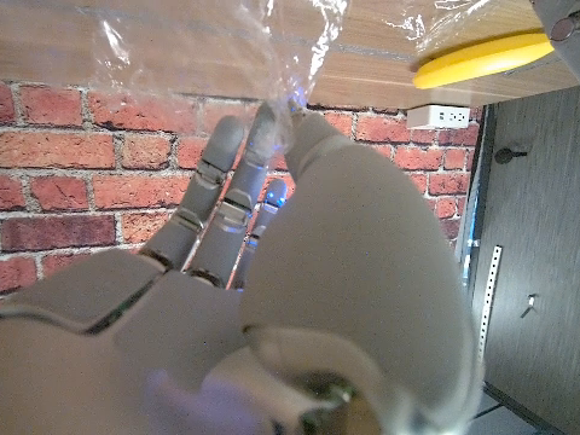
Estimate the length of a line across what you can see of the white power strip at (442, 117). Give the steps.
Actual span ~ 14.9 cm
Edge pixels: (407, 117), (468, 117)
Span in the image = 468 - 407 = 61 px
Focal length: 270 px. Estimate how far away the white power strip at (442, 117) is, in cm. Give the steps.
Distance = focal length * actual span / span in the image = 270 * 14.9 / 61 = 66.0 cm
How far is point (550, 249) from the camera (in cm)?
147.4
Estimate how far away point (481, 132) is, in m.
1.737
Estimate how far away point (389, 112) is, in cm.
71.1
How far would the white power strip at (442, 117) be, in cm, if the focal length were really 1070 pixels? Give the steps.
Distance = focal length * actual span / span in the image = 1070 * 14.9 / 61 = 261.4 cm
